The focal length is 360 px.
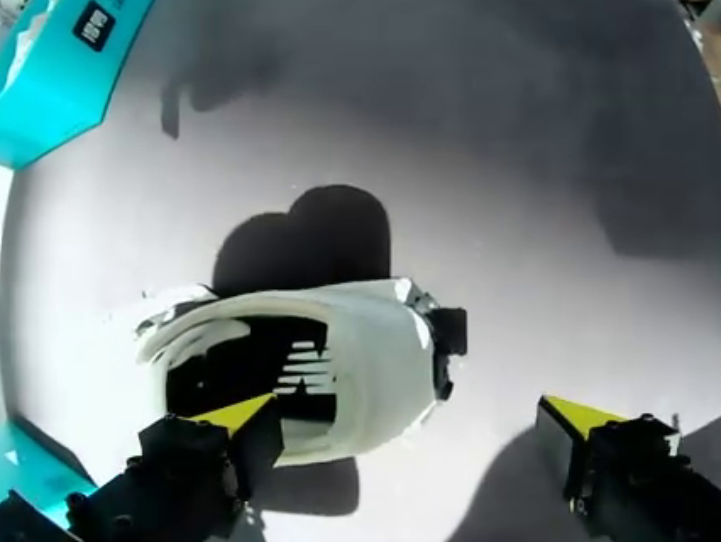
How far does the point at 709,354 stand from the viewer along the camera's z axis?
16.4 centimetres

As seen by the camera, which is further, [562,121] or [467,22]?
[467,22]

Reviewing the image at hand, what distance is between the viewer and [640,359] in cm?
18.0

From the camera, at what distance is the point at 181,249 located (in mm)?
262

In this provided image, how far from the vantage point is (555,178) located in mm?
206

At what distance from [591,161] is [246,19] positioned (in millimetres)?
338

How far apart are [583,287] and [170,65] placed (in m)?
0.429

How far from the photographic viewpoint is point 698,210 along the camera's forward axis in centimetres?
17.6

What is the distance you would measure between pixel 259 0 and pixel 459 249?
0.321 m

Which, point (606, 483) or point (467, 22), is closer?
point (606, 483)

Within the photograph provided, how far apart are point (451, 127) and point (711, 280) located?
0.231 meters

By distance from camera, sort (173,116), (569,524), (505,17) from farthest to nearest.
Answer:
1. (173,116)
2. (505,17)
3. (569,524)

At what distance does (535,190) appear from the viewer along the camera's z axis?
208mm

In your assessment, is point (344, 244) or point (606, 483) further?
point (344, 244)

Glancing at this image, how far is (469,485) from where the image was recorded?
0.198 meters

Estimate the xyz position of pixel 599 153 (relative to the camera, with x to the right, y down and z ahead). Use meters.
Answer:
(0.164, -0.083, 0.199)

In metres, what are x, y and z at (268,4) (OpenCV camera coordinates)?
(-0.103, -0.263, 0.278)

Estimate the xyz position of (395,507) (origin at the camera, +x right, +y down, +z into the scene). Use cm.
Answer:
(1.8, 16.2, 20.7)

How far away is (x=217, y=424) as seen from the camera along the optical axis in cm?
7.6

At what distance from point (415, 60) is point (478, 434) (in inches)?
10.58

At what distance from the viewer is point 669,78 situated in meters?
0.186

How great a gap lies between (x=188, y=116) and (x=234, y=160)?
82 mm

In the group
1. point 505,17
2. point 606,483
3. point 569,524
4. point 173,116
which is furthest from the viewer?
point 173,116
